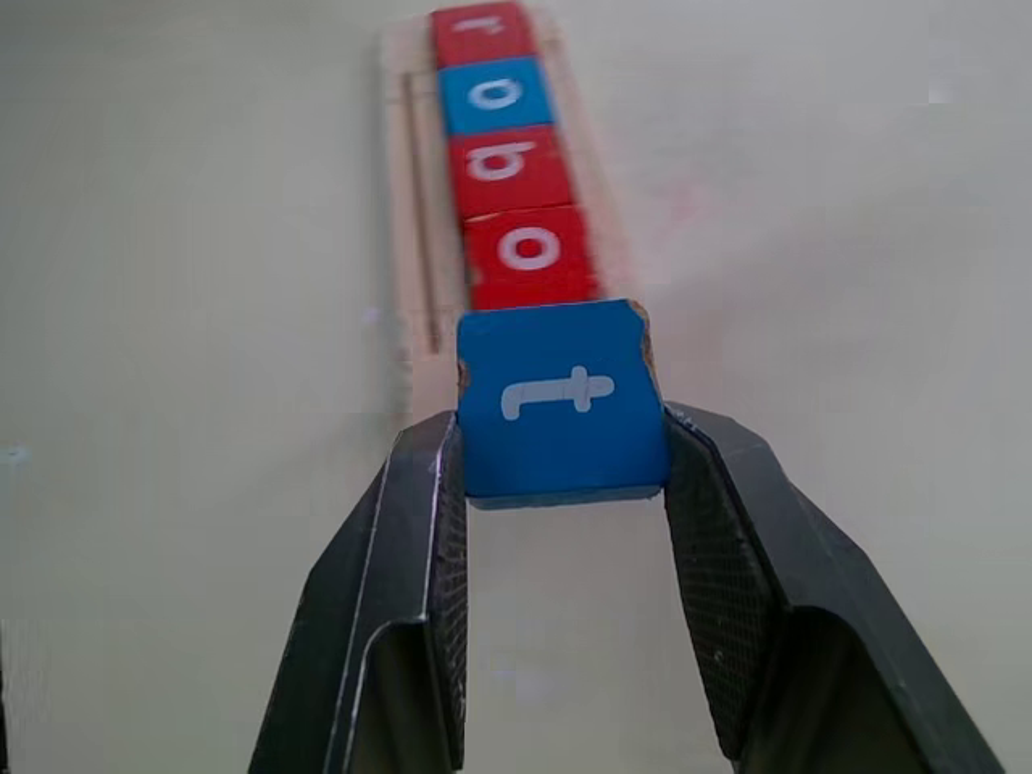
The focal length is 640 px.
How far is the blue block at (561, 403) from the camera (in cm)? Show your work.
True size: about 3.1 cm
Opposite edges: (458, 413), (659, 395)
Size in the image = sqrt((659 - 458)^2 + (413 - 395)^2) = 202 px
Distance from the camera = focal length * true size / size in the image = 640 * 3.1 / 202 = 9.8 cm
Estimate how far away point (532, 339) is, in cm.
10.5
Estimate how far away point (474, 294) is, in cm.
16.3
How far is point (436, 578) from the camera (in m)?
0.063
